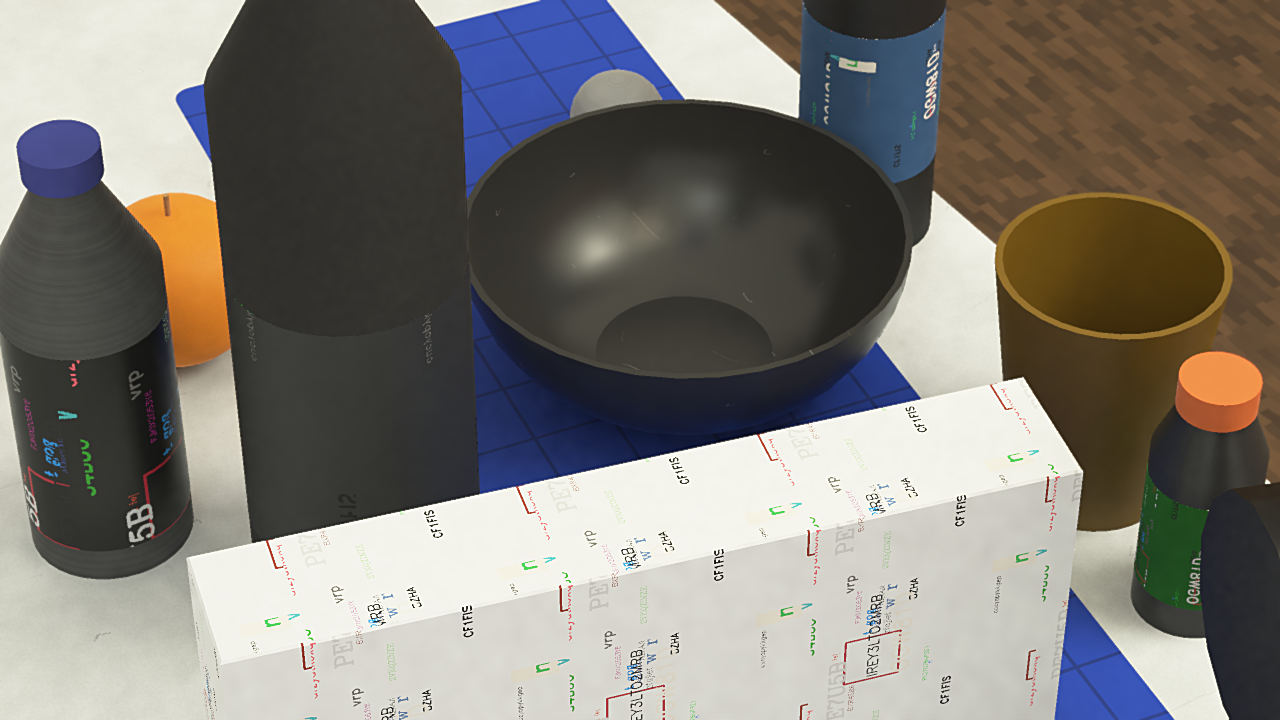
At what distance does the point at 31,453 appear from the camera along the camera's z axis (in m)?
1.23

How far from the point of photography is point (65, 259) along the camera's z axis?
116.9cm

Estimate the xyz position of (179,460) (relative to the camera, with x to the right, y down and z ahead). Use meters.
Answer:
(-0.177, 0.039, 1.249)

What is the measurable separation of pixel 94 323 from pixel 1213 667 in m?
0.42

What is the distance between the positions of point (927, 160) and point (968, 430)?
14.28 inches

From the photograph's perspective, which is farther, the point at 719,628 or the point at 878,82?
the point at 878,82

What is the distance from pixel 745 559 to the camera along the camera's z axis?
1.01 meters

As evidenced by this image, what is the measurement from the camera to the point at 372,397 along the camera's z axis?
114.6cm

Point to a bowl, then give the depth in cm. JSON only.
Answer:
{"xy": [686, 262], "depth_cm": 139.3}

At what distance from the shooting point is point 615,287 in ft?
4.54

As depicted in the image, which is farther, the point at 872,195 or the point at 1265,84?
the point at 1265,84

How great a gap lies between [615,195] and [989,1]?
1.65 m

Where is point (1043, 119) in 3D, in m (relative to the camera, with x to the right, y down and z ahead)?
(0.353, -0.211, 2.843)

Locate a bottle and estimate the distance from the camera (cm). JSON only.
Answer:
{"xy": [1187, 479], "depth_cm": 118.4}

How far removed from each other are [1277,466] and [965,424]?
1498 millimetres

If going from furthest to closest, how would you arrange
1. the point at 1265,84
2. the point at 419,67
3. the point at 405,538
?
the point at 1265,84 → the point at 419,67 → the point at 405,538

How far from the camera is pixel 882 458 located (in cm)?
103.6

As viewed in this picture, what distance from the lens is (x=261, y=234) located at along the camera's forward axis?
1.11 meters

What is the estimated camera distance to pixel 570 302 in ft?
4.50
